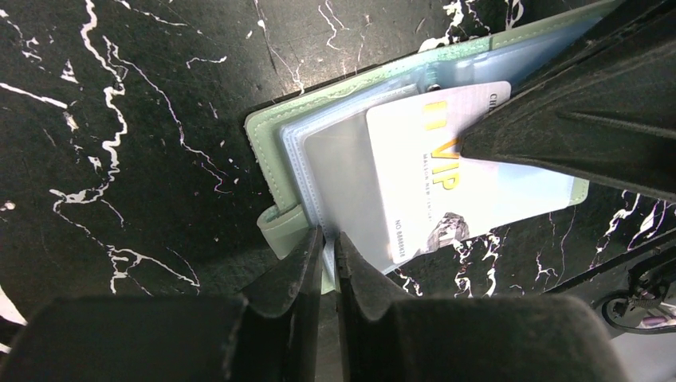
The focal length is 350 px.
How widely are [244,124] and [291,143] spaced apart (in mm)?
19

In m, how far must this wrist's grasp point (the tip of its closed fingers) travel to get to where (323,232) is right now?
0.004

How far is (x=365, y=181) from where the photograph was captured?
14.7 cm

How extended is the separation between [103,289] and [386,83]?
145 millimetres

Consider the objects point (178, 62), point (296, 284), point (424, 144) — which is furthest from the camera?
point (424, 144)

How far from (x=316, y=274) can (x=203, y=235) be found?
53 millimetres

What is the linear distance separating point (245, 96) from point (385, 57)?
0.056 metres

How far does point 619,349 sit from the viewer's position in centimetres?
39.3

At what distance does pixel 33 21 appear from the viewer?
96 mm

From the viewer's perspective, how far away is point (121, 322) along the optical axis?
3.2cm

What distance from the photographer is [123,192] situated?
0.127 m

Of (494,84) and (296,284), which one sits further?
(494,84)

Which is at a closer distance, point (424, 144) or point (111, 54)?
point (111, 54)

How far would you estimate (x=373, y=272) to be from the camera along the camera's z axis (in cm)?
9.6

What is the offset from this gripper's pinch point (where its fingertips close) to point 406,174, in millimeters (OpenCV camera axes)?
(35, -26, 0)

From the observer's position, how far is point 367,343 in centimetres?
4.8

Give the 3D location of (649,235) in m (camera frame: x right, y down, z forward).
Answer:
(0.262, 0.034, 0.280)

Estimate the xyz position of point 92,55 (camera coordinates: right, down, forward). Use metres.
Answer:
(-0.073, -0.042, 0.104)

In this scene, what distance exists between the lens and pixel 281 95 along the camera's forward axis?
0.128 m

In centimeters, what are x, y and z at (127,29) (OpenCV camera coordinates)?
(-6.2, -5.0, 10.3)

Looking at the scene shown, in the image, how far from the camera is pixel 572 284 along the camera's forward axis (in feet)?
0.929

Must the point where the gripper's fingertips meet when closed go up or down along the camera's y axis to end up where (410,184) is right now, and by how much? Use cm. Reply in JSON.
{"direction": "up", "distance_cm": 2.2}

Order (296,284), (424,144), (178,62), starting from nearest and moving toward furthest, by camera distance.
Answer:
1. (296,284)
2. (178,62)
3. (424,144)

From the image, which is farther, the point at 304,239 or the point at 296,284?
the point at 304,239

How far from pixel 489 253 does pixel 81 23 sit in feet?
0.752

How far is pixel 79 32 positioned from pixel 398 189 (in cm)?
12.5

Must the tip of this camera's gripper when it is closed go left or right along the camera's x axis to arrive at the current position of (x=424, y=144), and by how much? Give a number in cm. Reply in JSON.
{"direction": "right", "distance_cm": 4.1}
